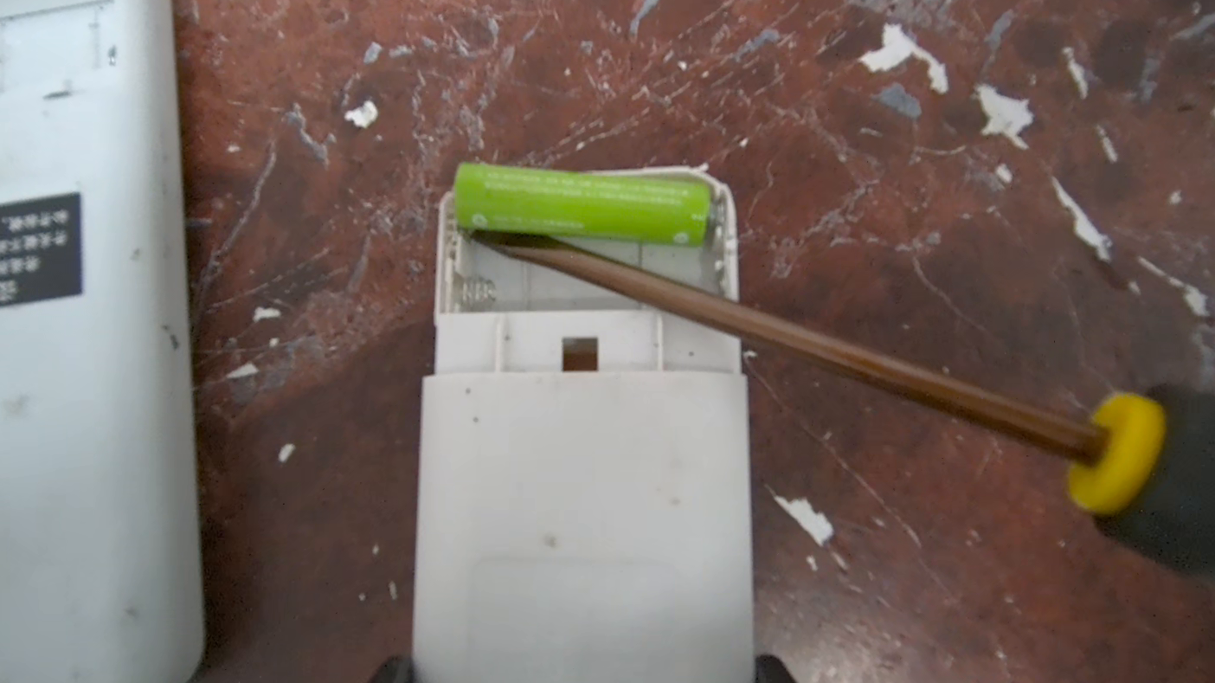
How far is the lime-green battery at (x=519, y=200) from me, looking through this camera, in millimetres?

98 millimetres

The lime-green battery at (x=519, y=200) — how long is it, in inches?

1.7 inches

